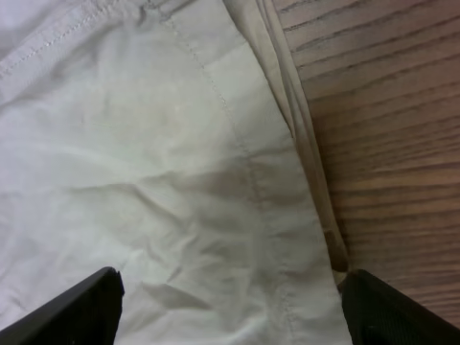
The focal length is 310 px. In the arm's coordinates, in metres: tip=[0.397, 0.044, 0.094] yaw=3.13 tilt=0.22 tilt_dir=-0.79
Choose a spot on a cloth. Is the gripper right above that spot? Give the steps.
Cloth: pixel (114, 161)
Going straight down, the gripper lands at: (258, 183)
Offset right in the image ≈ -0.095 m
Offset up in the image ≈ 0.009 m
Image right, in the arm's axes = (cos(yaw), sin(yaw)) = (cos(3.13), sin(3.13)) = (-1.000, 0.012)
Image up, in the arm's axes = (-sin(yaw), cos(yaw)) = (-0.012, -1.000)
Move = offset right · image right + offset up · image up = -0.095 · (-1.000, 0.012) + 0.009 · (-0.012, -1.000) = (0.095, -0.010) m
Target = tip + move = (0.397, 0.044) + (0.095, -0.010) = (0.492, 0.034) m
Distance to move = √(0.095² + (-0.010)²) = 0.096 m
Lined up (within 0.02 m)? 0.096 ≥ 0.02, so no
